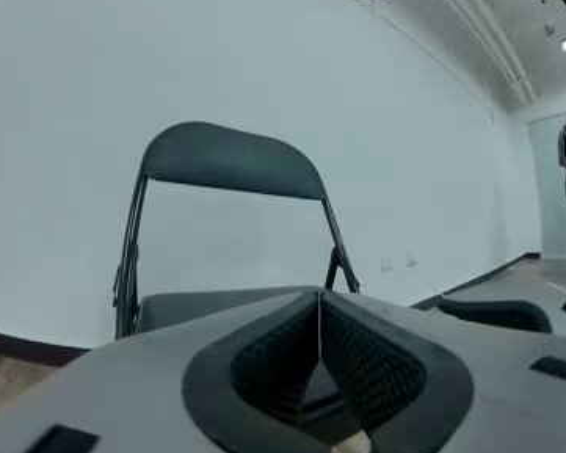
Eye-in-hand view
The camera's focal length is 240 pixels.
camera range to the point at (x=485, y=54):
207 cm
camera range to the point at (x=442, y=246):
146 cm
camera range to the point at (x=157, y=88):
69 cm
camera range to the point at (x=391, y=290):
120 cm
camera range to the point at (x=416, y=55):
134 cm
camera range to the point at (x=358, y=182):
109 cm
